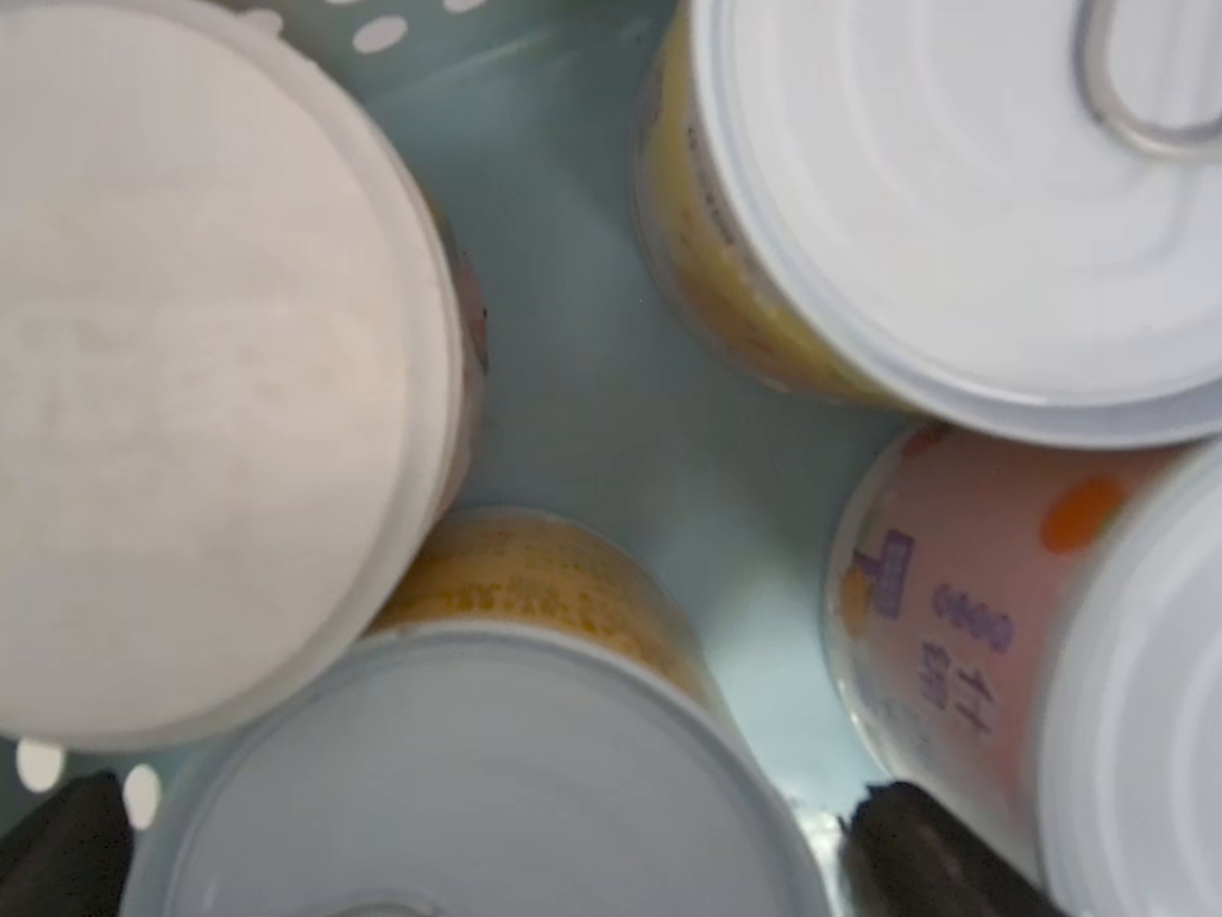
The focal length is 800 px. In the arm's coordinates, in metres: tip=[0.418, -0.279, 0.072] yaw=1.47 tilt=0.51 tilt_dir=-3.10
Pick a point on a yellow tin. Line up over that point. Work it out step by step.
Yellow tin: pixel (476, 904)
Spot straight below the gripper: (499, 826)
Offset right in the picture ≈ -0.002 m
Offset up in the picture ≈ -0.001 m
Picture right, in the arm's axes = (cos(yaw), sin(yaw)) = (cos(1.47), sin(1.47)) = (0.101, 0.995)
Picture up, in the arm's axes = (-sin(yaw), cos(yaw)) = (-0.995, 0.101)
Move = offset right · picture right + offset up · picture up = -0.002 · (0.101, 0.995) + (-0.001) · (-0.995, 0.101) = (0.001, -0.002) m
Target = tip + move = (0.418, -0.279) + (0.001, -0.002) = (0.419, -0.281) m
Distance to move = √(0.001² + (-0.002)²) = 0.002 m
Lined up already (within 0.02 m)? 0.002 < 0.02, so yes
